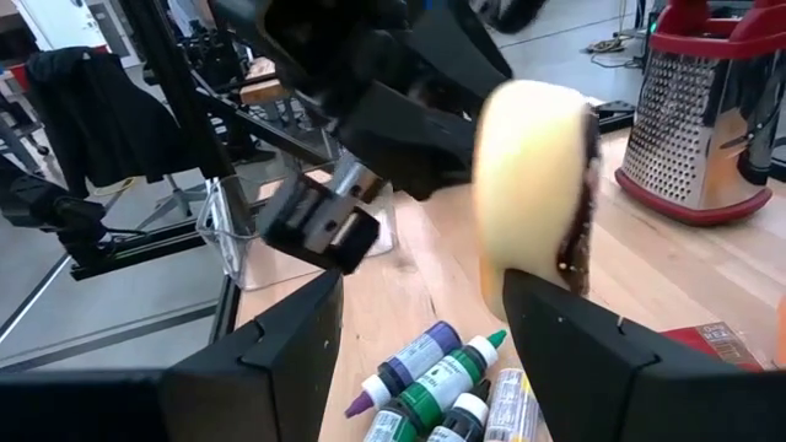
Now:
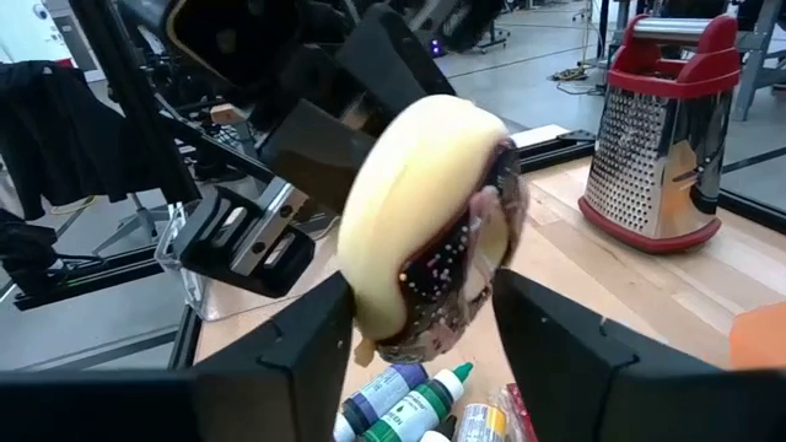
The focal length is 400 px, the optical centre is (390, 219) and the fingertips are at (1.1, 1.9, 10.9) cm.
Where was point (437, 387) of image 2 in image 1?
[472, 352]
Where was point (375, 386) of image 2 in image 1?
[409, 351]
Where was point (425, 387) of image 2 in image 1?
[460, 352]
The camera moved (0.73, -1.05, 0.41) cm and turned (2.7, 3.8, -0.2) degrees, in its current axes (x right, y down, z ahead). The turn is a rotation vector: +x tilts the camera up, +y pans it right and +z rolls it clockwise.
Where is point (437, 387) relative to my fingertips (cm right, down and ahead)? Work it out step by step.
Same point in image 1: (472, 352)
Lens distortion: small
Without the rotation = (472, 352) rotated by (-2.7, -3.8, 0.2) degrees = (445, 372)
Shift in y = 372 - 387 = -15 px
Pixels from centre = 372 - 219 = 153 px
Depth = (focal length * move down - pixels from centre * move ahead) / shift = (400 * (-1.05) - 153 * 0.41) / (-15) = (-420 - 62.73) / (-15) = -482.73 / (-15) = 32.2 cm
Right of the camera = (x - centre x) * depth / focal length = (437 - 390) * 32.2 / 400 = 3.8 cm
Down from the camera = (y - centre y) * depth / focal length = (387 - 219) * 32.2 / 400 = 13.5 cm
From the fingertips = (right, down, depth) - fingertips = (3.8, 13.5, 32.2) - (1.1, 1.9, 10.9) = (2.7, 11.6, 21.3) cm
Between the fingers? no
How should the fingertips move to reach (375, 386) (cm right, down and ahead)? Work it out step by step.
Same point in image 1: (409, 351)
Lens distortion: small
Without the rotation = (409, 351) rotated by (-2.7, -3.8, 0.2) degrees = (382, 372)
Shift in y = 372 - 386 = -14 px
Pixels from centre = 372 - 219 = 153 px
Depth = (focal length * move down - pixels from centre * move ahead) / shift = (400 * (-1.05) - 153 * 0.41) / (-14) = (-420 - 62.73) / (-14) = -482.73 / (-14) = 34.5 cm
Right of the camera = (x - centre x) * depth / focal length = (375 - 390) * 34.5 / 400 = -1.3 cm
Down from the camera = (y - centre y) * depth / focal length = (386 - 219) * 34.5 / 400 = 14.4 cm
From the fingertips = (right, down, depth) - fingertips = (-1.3, 14.4, 34.5) - (1.1, 1.9, 10.9) = (-2.4, 12.5, 23.6) cm
Between the fingers? no
